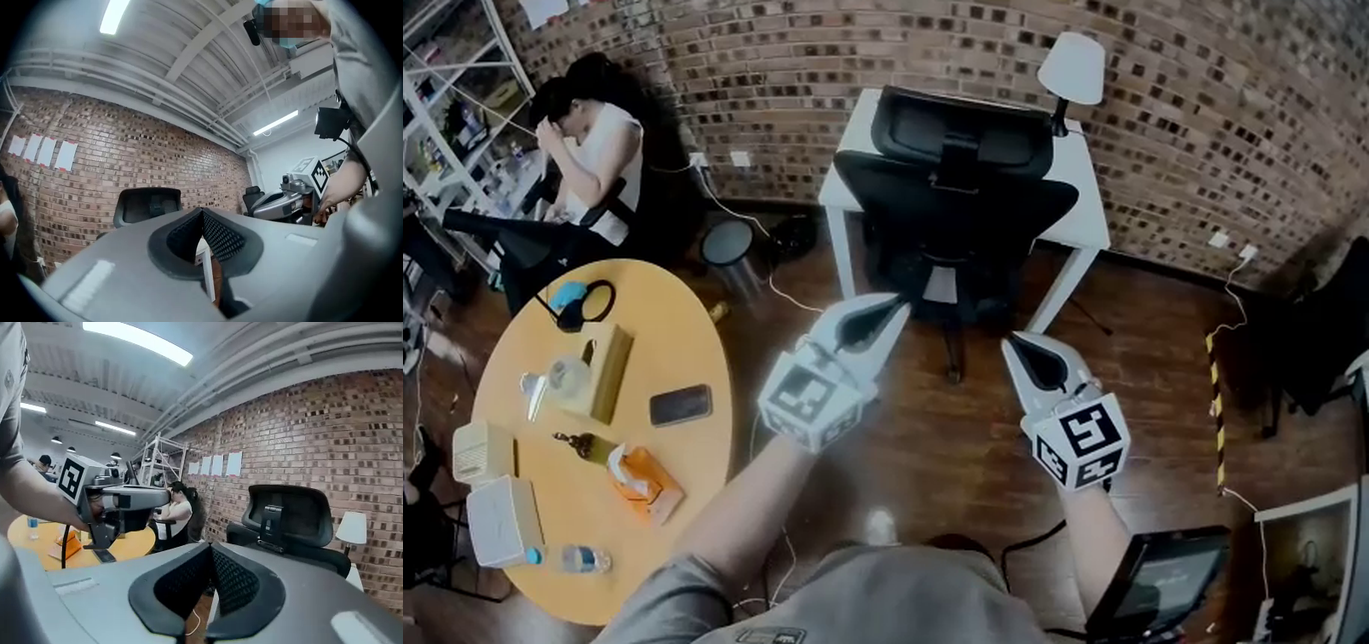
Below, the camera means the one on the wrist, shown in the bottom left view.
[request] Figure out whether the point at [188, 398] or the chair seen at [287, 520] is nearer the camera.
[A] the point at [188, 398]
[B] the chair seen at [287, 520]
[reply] B
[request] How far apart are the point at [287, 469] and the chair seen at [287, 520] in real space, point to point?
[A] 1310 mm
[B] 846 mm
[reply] B
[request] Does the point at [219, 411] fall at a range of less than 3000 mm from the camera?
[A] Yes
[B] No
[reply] A
